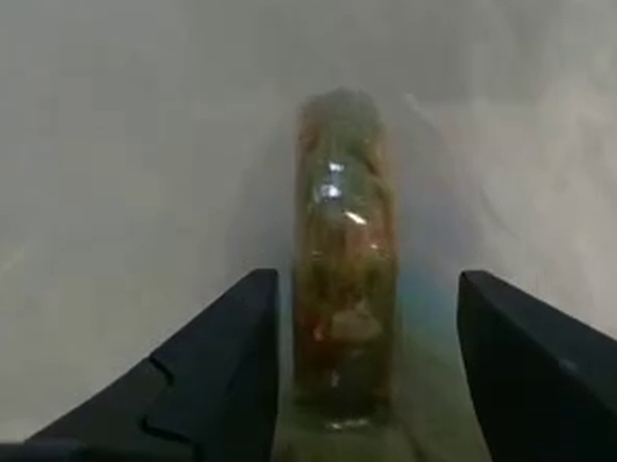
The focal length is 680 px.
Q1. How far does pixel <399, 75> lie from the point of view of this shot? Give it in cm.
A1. Roughly 18.2 cm from the viewpoint.

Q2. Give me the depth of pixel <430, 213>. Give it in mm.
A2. 199 mm or so.

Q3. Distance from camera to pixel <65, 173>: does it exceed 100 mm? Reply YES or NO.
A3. YES.

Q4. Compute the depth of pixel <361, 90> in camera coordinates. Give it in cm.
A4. It's about 18.5 cm away.

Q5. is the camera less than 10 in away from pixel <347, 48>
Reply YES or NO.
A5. YES.

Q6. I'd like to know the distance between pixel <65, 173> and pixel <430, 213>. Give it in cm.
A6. Roughly 10.8 cm.

